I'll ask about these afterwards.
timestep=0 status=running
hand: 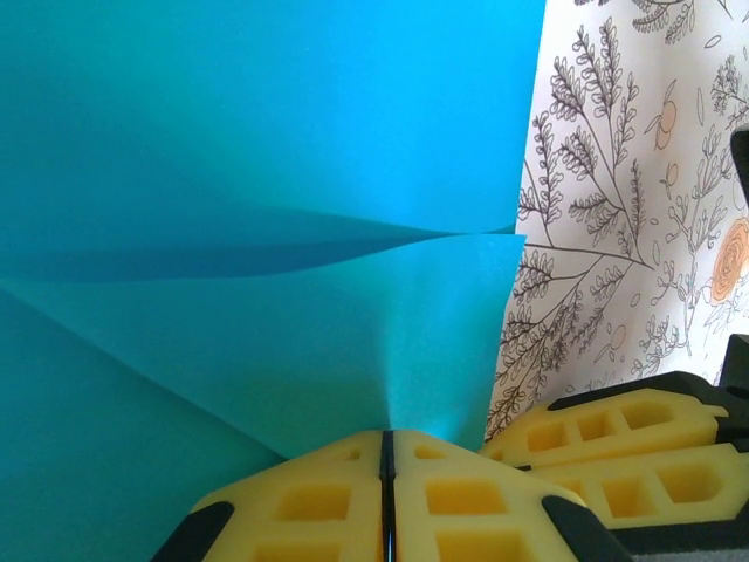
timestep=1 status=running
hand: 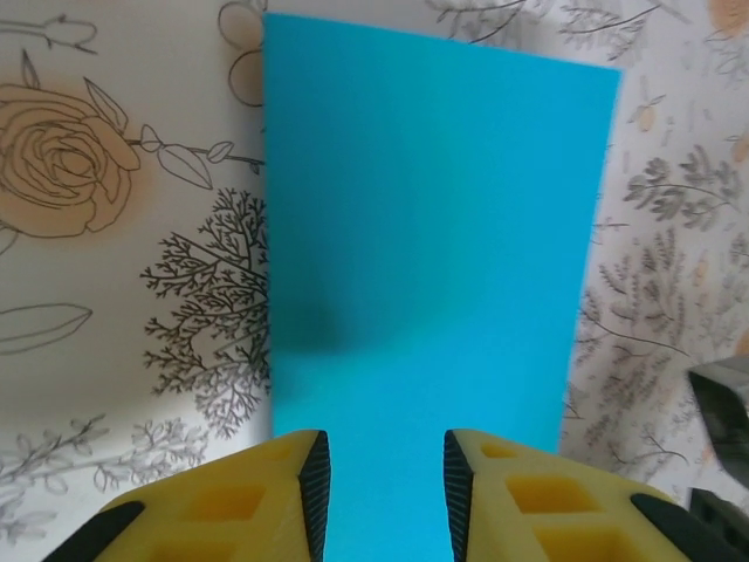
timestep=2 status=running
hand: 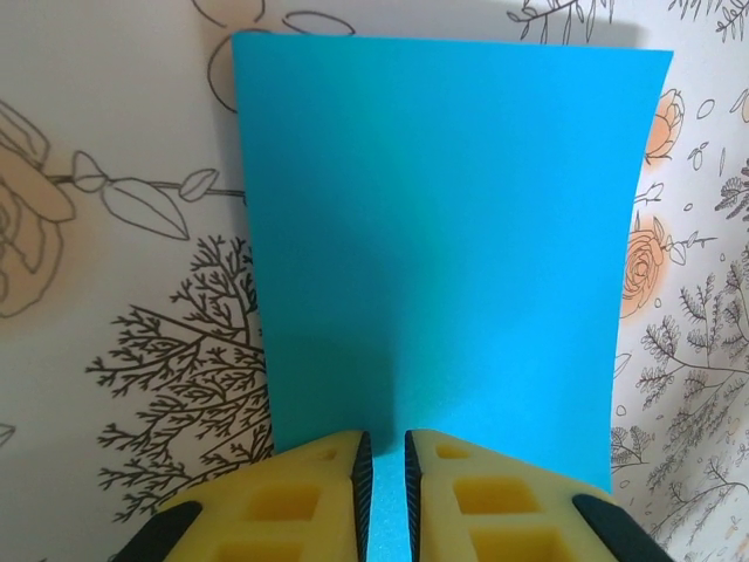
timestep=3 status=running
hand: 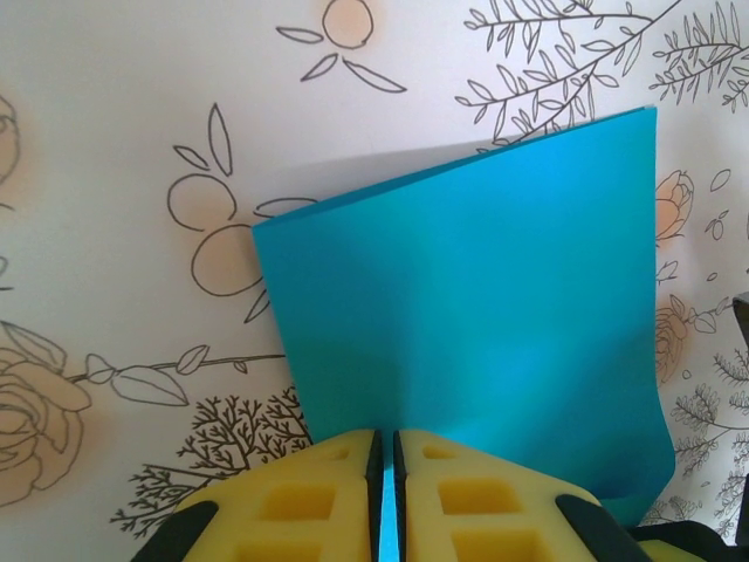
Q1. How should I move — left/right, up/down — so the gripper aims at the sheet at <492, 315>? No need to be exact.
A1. Right 2 centimetres, up 2 centimetres

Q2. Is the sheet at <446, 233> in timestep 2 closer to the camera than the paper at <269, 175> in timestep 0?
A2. No

